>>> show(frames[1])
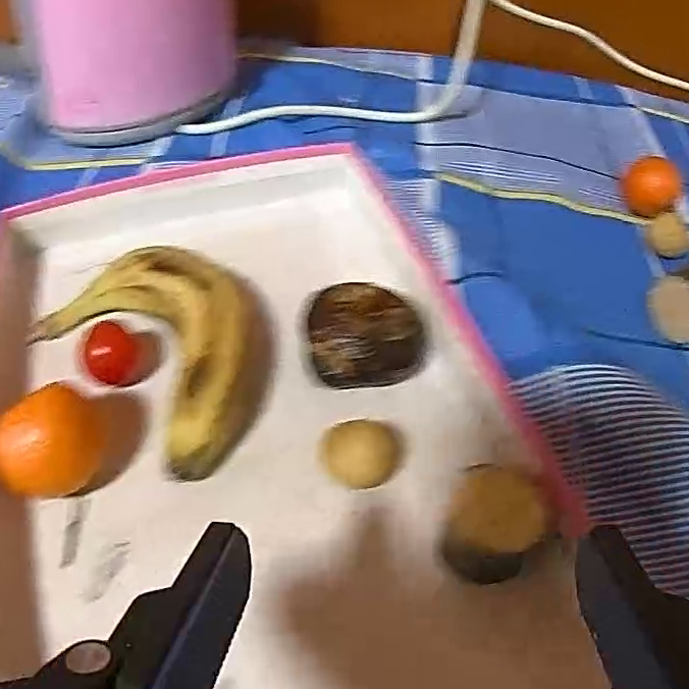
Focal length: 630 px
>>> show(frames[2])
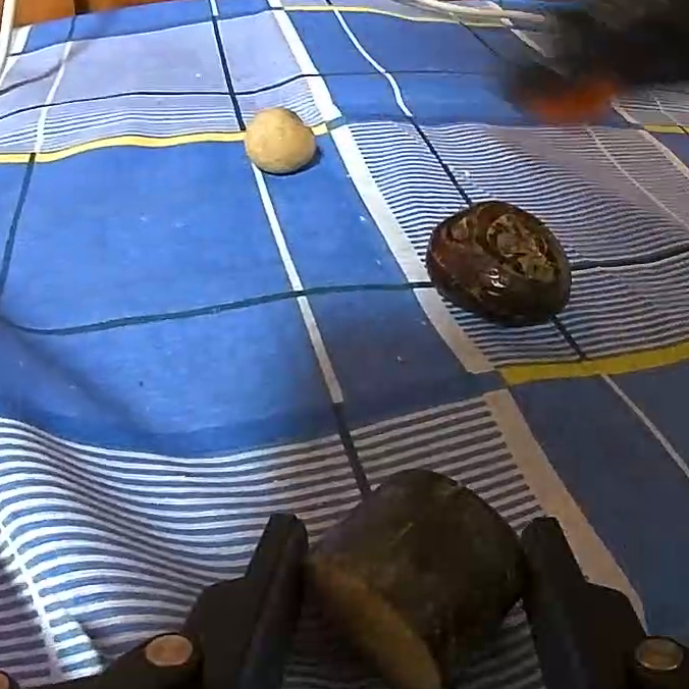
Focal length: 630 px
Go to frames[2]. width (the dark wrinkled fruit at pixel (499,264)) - 5 cm
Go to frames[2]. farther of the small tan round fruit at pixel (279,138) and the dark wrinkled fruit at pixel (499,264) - The small tan round fruit
